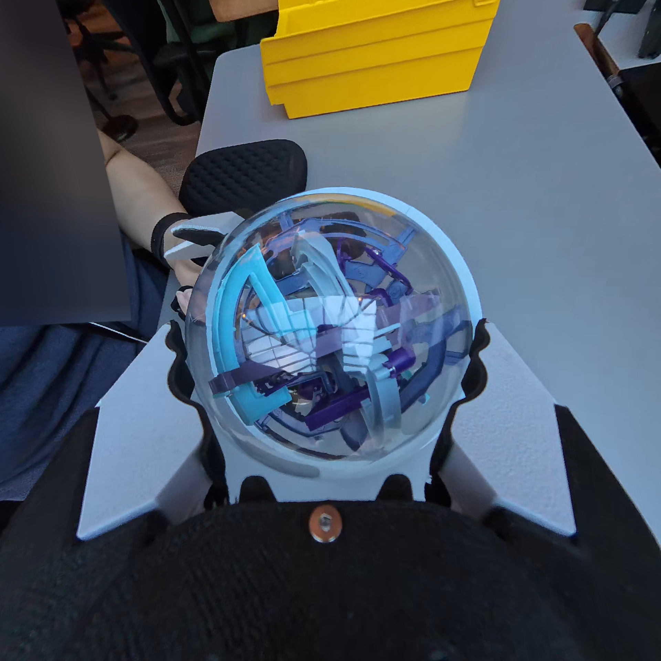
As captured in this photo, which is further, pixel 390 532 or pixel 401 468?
pixel 401 468

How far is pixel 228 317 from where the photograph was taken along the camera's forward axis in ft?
0.431

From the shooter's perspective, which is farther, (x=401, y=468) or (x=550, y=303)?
(x=550, y=303)

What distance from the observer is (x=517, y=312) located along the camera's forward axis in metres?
0.273

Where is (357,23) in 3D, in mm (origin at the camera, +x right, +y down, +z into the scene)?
(31, -356, 322)

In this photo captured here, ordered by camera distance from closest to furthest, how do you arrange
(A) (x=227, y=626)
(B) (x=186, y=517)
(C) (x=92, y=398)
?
(A) (x=227, y=626), (B) (x=186, y=517), (C) (x=92, y=398)

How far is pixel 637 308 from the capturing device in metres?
0.256

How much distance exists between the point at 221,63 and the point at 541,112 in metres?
0.564

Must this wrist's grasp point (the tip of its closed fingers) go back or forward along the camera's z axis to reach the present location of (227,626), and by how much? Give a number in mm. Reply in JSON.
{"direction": "back", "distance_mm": 114}

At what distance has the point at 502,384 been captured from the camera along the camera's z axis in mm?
85

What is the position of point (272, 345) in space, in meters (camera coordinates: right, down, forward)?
(-0.026, 0.007, 0.126)

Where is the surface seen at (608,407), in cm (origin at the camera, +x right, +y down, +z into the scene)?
(23.3, 6.4, 23.2)

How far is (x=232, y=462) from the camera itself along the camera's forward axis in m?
0.268

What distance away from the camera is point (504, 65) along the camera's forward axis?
15.73 inches

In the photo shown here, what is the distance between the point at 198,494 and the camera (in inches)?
2.73

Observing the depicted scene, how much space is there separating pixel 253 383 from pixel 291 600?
9.3cm

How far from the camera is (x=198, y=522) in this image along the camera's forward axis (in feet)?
0.165

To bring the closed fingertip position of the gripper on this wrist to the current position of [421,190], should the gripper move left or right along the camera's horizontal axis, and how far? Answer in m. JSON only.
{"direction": "right", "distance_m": 0.115}

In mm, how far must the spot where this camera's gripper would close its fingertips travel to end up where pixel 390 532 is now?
116

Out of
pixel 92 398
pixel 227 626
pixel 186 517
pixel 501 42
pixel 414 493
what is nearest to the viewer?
pixel 227 626

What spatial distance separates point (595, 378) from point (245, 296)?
0.298 meters

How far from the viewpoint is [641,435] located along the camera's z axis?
0.726ft

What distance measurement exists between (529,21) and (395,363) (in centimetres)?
63.6

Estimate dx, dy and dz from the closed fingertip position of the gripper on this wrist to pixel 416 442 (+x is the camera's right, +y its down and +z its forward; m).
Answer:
(0.042, 0.065, -0.024)

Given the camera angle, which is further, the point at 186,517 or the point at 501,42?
the point at 501,42

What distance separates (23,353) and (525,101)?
629 mm

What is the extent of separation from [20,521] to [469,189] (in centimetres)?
41.7
